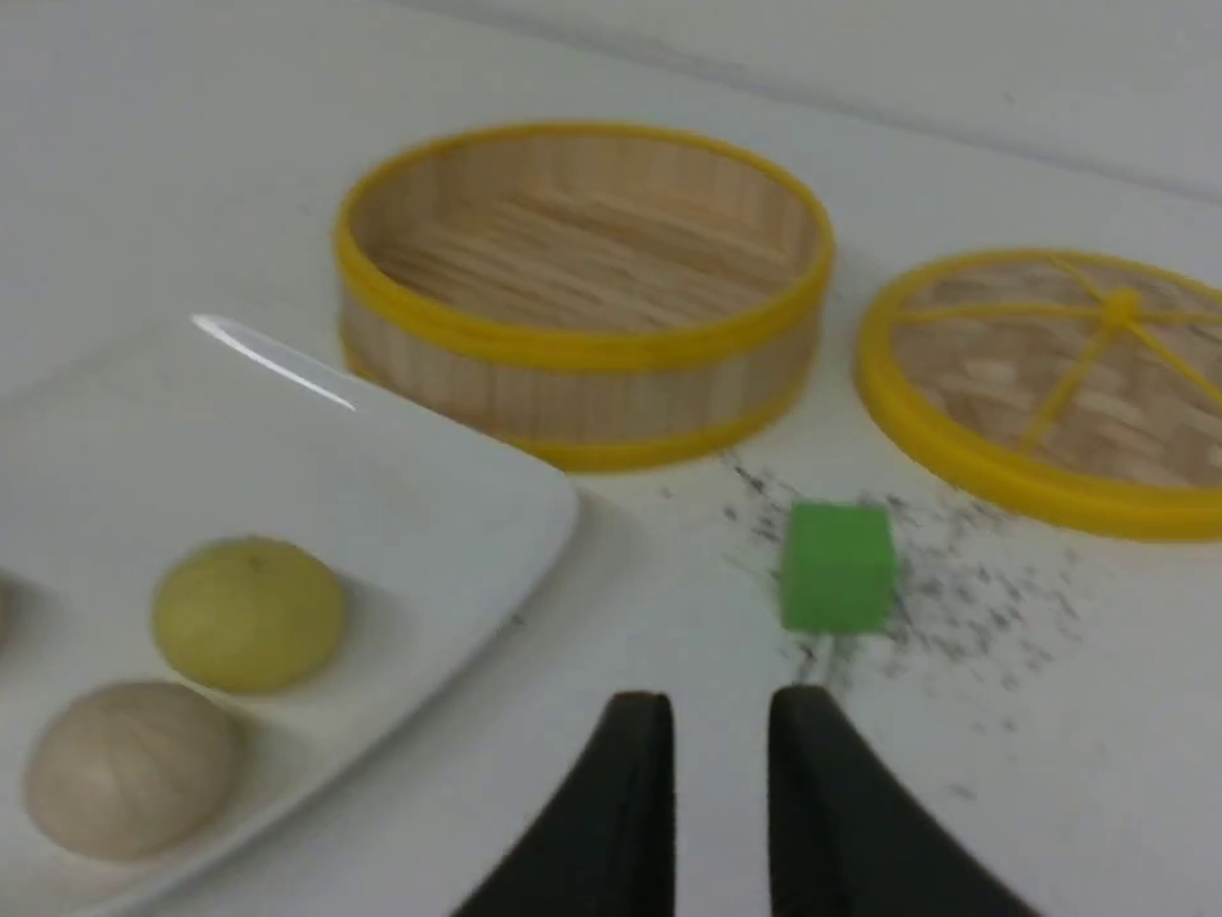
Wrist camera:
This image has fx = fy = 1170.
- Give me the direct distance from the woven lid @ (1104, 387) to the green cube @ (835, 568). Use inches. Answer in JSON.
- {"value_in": 6.9}
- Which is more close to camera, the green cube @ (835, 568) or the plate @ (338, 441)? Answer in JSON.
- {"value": "green cube"}
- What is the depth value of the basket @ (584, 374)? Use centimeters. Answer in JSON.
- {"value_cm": 44.6}
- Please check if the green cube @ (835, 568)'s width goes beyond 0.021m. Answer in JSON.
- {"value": true}
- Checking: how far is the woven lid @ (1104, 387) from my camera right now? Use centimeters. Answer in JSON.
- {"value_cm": 49.6}
